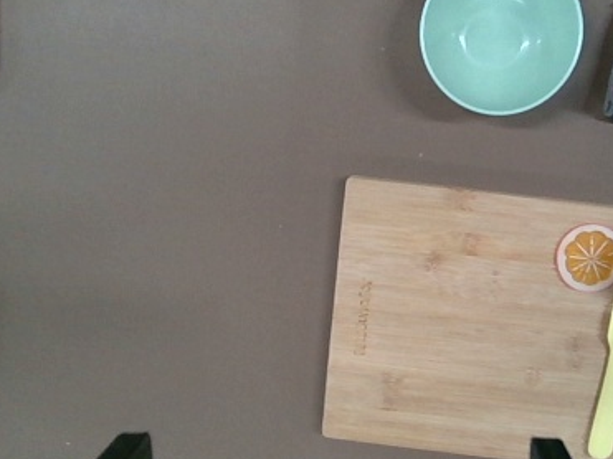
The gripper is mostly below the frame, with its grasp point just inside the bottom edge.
the orange slice lateral displacement from the fingertips = right by 0.181 m
TCP lateral offset to the green bowl at [501, 32] = right by 0.104 m
fingertip plane to the green bowl at [501, 32] = 0.365 m
remaining end effector advance to the orange slice = 0.369 m
